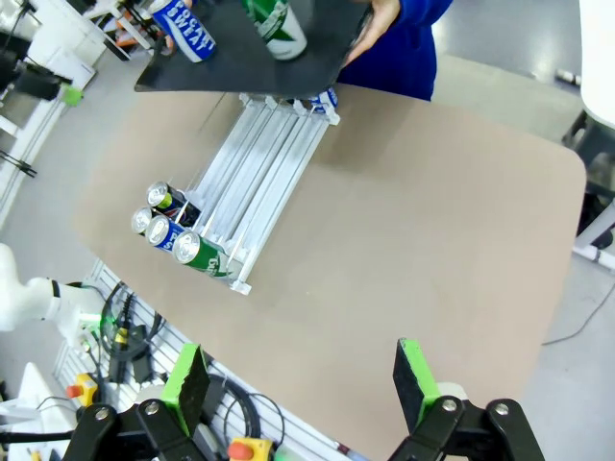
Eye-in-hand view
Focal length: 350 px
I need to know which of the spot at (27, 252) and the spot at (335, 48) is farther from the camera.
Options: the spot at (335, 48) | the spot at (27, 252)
the spot at (27, 252)
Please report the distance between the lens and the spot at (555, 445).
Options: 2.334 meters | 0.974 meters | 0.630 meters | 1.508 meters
0.974 meters
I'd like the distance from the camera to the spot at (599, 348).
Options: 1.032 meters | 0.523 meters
1.032 meters
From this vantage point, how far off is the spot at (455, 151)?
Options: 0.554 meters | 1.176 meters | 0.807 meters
0.554 meters
